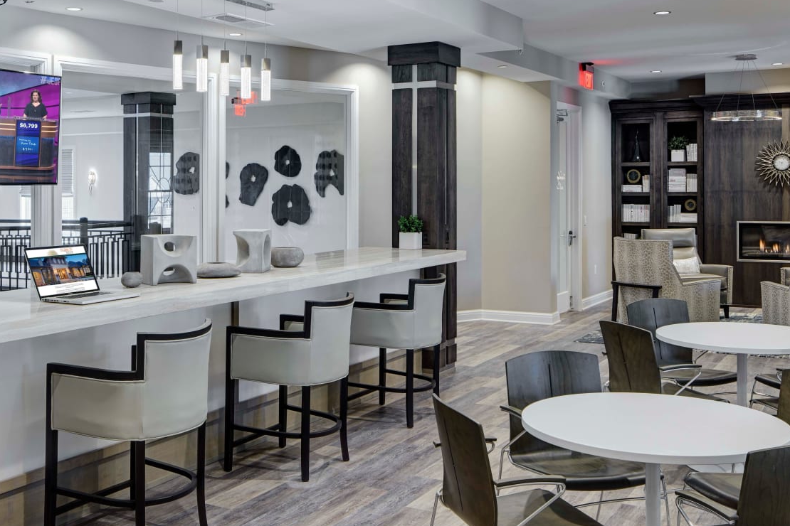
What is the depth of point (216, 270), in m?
4.656
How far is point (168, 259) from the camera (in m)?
4.332
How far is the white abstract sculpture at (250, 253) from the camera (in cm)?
499.2
